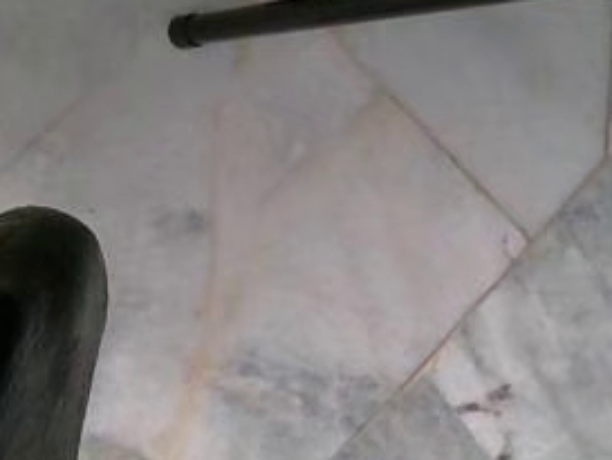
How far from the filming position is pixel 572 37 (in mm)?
718

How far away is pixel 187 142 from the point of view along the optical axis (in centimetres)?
64.7

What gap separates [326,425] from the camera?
2.207 feet

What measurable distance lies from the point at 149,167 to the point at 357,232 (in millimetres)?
161

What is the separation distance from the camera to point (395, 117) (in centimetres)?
68.4

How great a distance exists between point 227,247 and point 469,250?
0.186m

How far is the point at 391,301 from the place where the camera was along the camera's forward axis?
0.684 m

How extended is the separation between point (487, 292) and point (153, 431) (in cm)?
27.0

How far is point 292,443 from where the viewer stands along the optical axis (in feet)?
2.187

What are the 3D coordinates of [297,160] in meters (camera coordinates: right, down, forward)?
(-0.007, -0.051, 0.666)

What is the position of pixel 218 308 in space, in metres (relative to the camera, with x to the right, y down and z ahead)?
(-0.063, 0.056, 0.653)

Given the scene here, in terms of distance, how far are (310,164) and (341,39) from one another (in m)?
0.097

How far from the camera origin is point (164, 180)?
0.643 m

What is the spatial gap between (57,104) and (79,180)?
0.055 metres

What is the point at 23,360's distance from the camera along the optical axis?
0.234 feet

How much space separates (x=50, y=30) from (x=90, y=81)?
4.5 centimetres

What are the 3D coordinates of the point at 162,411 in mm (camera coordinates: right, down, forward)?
(-102, 128, 644)

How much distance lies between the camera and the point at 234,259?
2.151 feet
